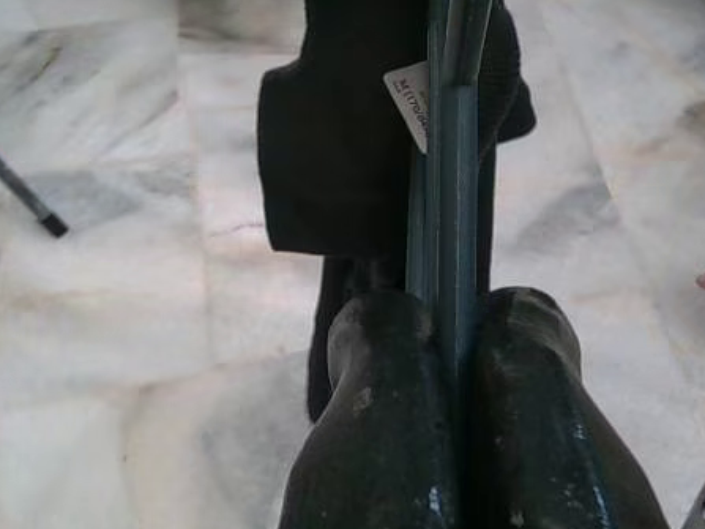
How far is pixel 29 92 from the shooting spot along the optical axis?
108.5cm

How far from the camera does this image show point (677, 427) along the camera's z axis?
2.542 feet

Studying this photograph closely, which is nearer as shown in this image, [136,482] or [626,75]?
[136,482]

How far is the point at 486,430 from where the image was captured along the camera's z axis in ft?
0.218

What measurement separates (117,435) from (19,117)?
1.855 feet

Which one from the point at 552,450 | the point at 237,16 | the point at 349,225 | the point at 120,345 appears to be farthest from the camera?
the point at 237,16

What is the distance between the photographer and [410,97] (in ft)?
0.398

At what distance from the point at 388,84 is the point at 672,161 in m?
0.998

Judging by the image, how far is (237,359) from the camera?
83.8cm

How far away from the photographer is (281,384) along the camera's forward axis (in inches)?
32.23

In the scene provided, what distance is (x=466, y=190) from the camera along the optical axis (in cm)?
8.7

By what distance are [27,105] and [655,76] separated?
104.1 centimetres

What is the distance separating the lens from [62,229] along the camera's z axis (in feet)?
3.086

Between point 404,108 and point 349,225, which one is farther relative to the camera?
point 349,225

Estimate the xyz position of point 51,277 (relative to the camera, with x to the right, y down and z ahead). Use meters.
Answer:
(-0.412, 0.018, 0.909)

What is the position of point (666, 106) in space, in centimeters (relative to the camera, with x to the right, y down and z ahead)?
(52.4, -26.3, 103.7)

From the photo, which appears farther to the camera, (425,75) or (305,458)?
(425,75)

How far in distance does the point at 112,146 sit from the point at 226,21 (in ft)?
1.034

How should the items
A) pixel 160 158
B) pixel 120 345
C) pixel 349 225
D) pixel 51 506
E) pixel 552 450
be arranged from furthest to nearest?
1. pixel 160 158
2. pixel 120 345
3. pixel 51 506
4. pixel 349 225
5. pixel 552 450

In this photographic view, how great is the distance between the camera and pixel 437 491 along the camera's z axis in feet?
0.194

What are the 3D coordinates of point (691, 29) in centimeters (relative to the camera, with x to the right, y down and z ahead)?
(61.6, -42.7, 112.9)

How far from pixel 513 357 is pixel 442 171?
0.030 metres

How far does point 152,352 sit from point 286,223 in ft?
2.394
